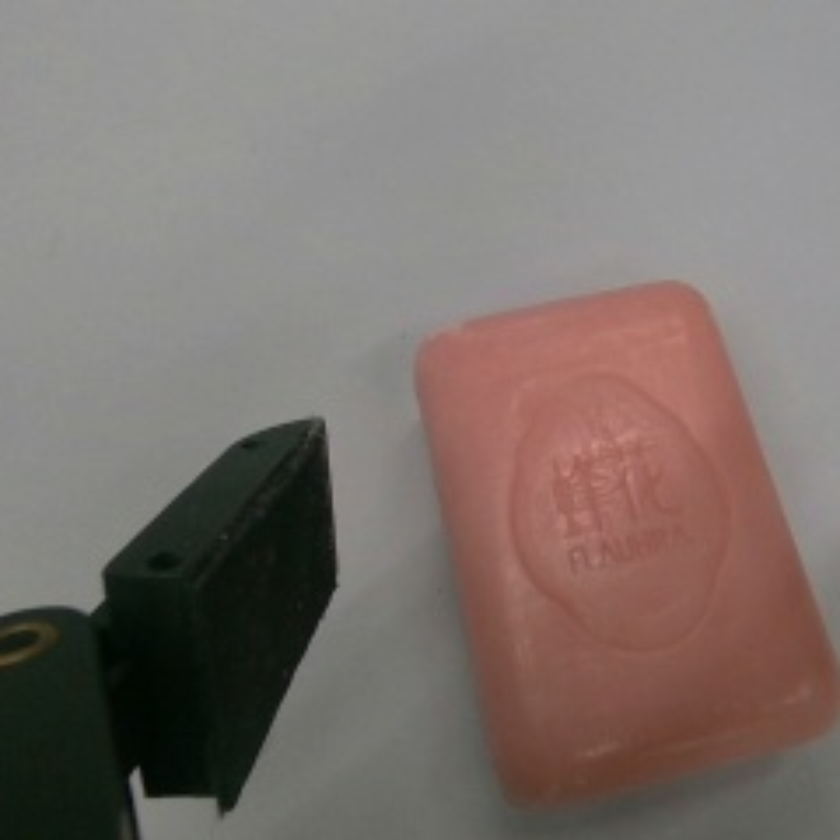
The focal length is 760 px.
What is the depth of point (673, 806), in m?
0.127
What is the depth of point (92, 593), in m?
0.139
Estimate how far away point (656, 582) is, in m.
0.114
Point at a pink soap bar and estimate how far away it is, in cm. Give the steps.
Position in the image: (659, 673)
Edge pixels: (558, 302), (680, 770)
Size in pixels = sqrt((680 - 558)^2 + (770 - 302)^2) = 484 px
Actual size: about 7.6 cm
Depth = focal length * actual size / size in pixels = 760 * 7.6 / 484 = 11.9 cm
